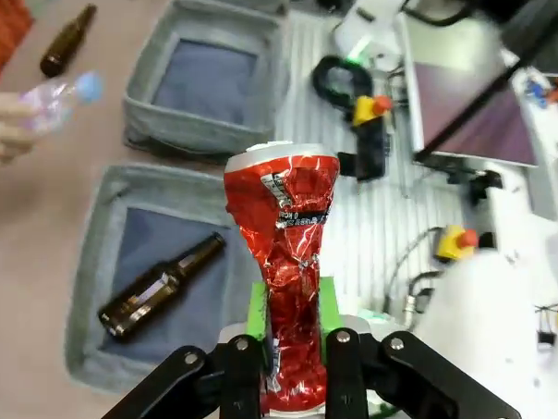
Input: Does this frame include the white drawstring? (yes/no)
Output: No
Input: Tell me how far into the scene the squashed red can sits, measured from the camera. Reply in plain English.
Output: From the viewpoint of this photo, the squashed red can is 5.4 inches away.
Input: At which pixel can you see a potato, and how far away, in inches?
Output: I can't see the potato here.
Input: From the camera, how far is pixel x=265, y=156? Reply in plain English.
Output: From the viewpoint of this photo, pixel x=265, y=156 is 5.1 inches away.
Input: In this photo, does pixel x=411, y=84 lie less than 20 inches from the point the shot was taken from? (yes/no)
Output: No
